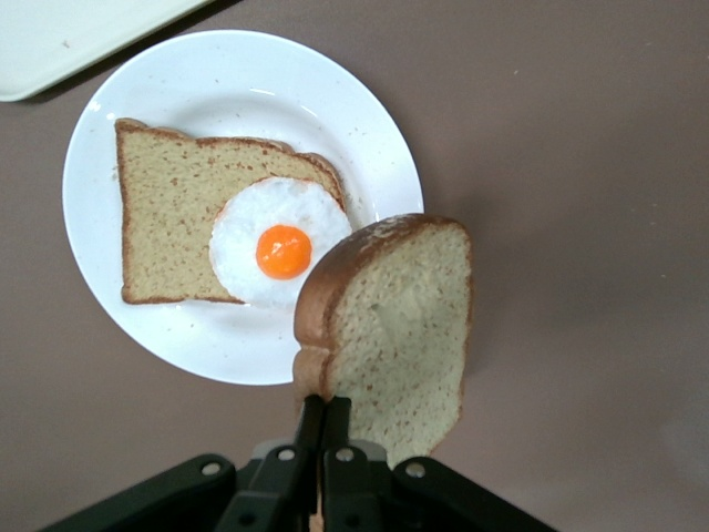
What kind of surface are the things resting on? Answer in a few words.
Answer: A plain brown surface
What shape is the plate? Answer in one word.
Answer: Round
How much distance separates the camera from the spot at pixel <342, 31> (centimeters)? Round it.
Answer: 26
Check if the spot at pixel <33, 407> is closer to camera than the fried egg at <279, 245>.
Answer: No
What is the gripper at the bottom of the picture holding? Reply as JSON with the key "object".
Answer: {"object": "slice of bread"}
